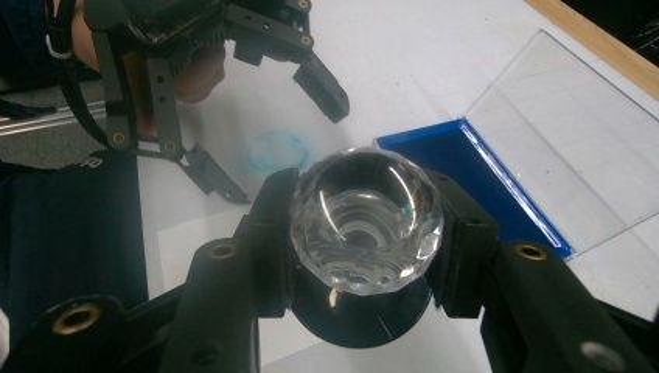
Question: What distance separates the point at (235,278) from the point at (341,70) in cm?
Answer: Best guess: 31.1 cm.

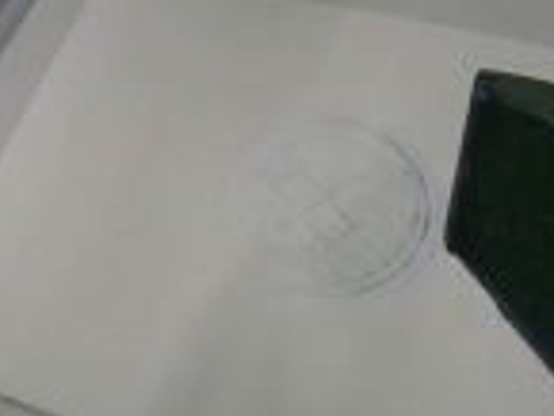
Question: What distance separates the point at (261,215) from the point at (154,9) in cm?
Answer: Best guess: 6.0 cm.

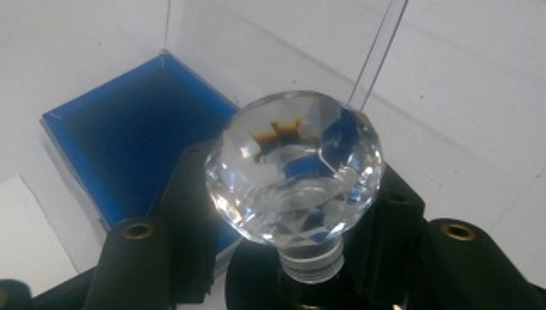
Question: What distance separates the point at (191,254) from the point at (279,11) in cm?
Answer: Best guess: 25.1 cm.

